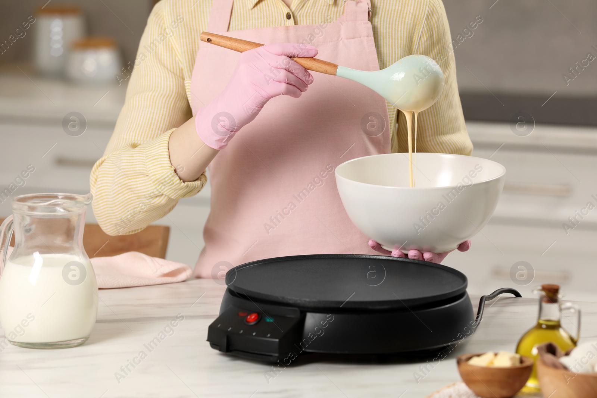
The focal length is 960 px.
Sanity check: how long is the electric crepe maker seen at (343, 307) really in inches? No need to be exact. 13 inches
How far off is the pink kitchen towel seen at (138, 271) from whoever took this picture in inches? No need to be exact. 54 inches
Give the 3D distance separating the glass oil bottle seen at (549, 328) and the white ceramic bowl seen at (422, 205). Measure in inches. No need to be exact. 10 inches
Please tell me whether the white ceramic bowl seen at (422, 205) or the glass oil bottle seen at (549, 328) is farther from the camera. the white ceramic bowl
